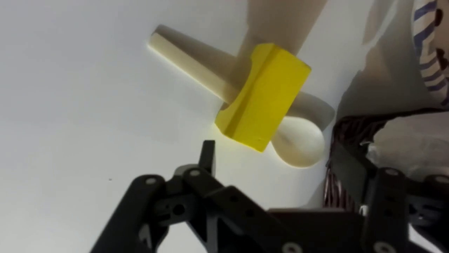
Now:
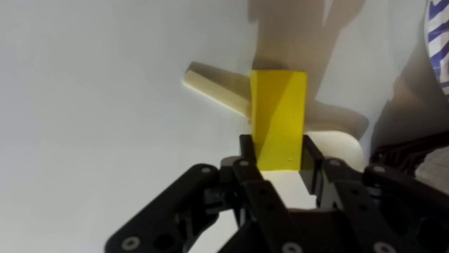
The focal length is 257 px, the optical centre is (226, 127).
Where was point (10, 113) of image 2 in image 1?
out of view
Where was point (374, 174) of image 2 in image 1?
on the gripper
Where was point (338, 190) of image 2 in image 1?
on the gripper
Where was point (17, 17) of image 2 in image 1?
out of view
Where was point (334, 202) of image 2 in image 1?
on the gripper
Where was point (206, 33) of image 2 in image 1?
out of view
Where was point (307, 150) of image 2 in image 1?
on the gripper
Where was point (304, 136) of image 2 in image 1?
moved
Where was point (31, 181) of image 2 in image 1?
out of view
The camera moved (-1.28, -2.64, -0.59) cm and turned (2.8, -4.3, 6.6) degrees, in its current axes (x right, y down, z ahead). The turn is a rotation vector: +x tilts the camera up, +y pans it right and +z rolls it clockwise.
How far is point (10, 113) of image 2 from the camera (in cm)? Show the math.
In image 1: out of view, so can't triangulate
Estimated depth ≈ 15.3 cm
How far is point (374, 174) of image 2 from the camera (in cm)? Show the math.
In image 1: it moves with the camera, so can't triangulate
Estimated depth ≈ 11.7 cm
